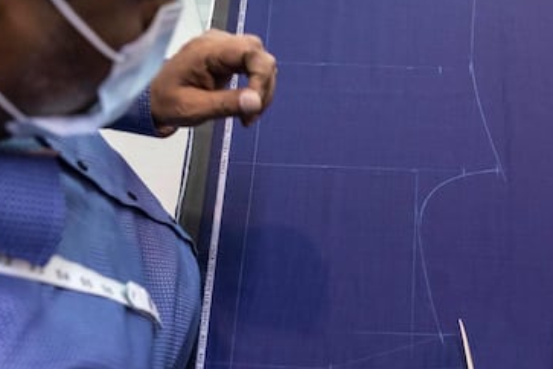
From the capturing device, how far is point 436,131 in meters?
1.20

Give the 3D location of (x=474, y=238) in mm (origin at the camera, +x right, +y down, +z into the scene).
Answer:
(318, 86, 1086)

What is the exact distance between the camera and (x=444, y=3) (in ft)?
4.45

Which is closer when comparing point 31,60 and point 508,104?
point 31,60

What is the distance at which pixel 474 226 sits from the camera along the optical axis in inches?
43.2

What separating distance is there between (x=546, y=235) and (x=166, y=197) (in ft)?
2.19

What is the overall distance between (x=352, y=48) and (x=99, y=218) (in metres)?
0.71

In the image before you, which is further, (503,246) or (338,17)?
(338,17)

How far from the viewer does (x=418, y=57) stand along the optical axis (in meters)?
1.30

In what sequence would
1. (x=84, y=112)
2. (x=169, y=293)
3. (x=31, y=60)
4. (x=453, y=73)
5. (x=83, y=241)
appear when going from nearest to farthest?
(x=31, y=60) → (x=84, y=112) → (x=83, y=241) → (x=169, y=293) → (x=453, y=73)

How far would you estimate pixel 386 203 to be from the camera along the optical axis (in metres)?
1.14

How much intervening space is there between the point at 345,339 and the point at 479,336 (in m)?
0.20

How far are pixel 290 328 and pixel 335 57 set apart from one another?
54cm

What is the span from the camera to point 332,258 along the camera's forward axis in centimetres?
110

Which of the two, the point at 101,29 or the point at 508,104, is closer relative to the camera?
the point at 101,29

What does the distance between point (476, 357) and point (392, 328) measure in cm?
13

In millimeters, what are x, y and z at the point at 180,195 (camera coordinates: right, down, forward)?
(-160, 21, 1205)

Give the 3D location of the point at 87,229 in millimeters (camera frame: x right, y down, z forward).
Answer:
(-190, 47, 731)

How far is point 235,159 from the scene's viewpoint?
122 centimetres

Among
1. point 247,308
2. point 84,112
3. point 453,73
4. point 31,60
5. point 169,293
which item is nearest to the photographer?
point 31,60

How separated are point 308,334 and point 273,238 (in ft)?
0.57

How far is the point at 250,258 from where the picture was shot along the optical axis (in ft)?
3.65

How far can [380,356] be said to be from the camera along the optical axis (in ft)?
3.29
